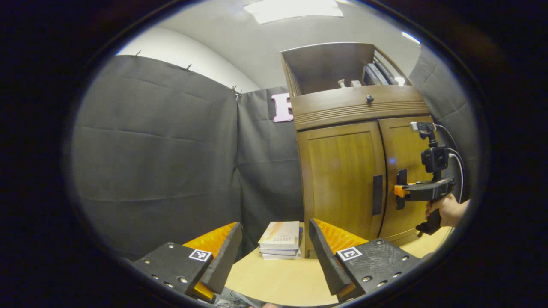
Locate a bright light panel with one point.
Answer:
[295,8]

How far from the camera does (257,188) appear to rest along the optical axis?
1.017 meters

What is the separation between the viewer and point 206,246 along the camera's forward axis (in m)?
0.081

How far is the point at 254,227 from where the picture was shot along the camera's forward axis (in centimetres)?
102.5

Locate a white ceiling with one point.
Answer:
(265, 42)

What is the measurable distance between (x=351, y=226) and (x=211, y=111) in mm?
1155

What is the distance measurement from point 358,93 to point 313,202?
43.2 centimetres

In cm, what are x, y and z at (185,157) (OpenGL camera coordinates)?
(-55.7, -1.0, -74.1)

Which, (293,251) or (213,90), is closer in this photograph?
(293,251)

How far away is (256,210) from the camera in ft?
3.350

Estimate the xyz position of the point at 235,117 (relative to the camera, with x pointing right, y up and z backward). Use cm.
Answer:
(-33.7, 38.9, -113.0)

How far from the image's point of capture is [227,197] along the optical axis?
931 millimetres

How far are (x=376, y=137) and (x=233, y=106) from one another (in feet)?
3.769

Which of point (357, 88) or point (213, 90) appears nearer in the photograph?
point (357, 88)

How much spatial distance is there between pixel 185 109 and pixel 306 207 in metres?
0.976

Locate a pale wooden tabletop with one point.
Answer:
(278,278)

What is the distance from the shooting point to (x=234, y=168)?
1.062 metres

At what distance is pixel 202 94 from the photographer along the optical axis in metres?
0.890

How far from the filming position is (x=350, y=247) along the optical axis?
0.224 feet
